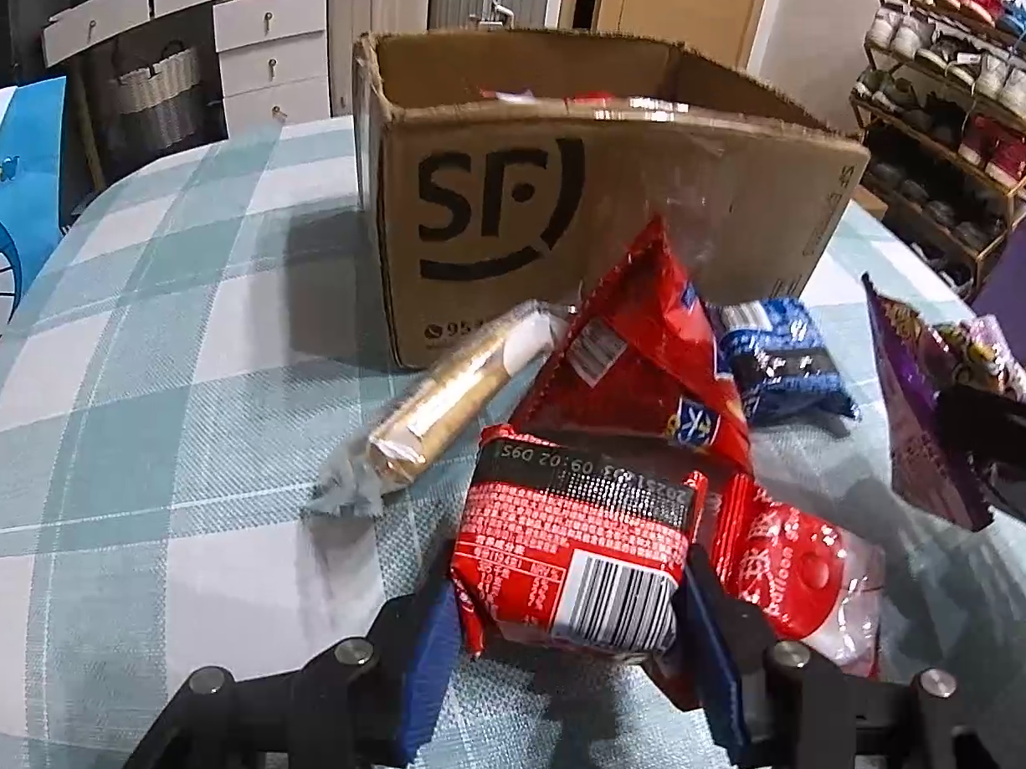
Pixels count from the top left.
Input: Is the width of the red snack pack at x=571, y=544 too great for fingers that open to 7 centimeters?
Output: Nope.
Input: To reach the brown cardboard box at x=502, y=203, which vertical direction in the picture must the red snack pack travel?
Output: Up.
